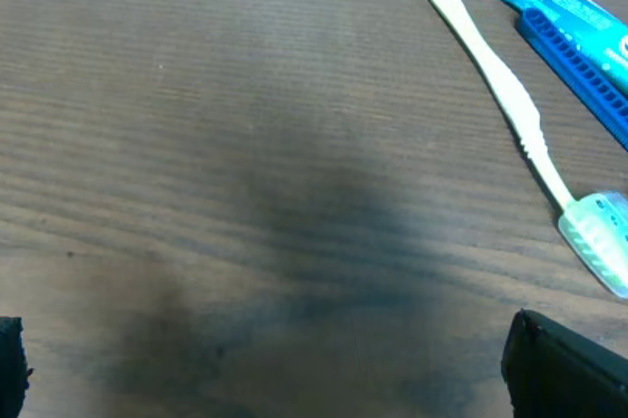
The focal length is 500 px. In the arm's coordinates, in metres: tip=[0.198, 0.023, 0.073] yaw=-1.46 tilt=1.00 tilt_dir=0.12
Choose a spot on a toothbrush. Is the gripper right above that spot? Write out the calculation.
Toothbrush: at (616, 242)
Going straight down, the gripper lands at: (251, 394)
Error right in the image ≈ 0.130 m
Error up in the image ≈ 0.048 m
Image right, in the arm's axes = (cos(yaw), sin(yaw)) = (cos(-1.46), sin(-1.46)) = (0.111, -0.994)
Image up, in the arm's axes = (-sin(yaw), cos(yaw)) = (0.994, 0.111)
Move = error right × image right + error up × image up = 0.130 × (0.111, -0.994) + 0.048 × (0.994, 0.111) = (0.062, -0.124) m
Target = tip + move = (0.198, 0.023) + (0.062, -0.124) = (0.260, -0.101) m
Length of the move = √(0.062² + (-0.124)²) = 0.139 m
Lined up (within 0.02 m)? 0.139 ≥ 0.02, so no
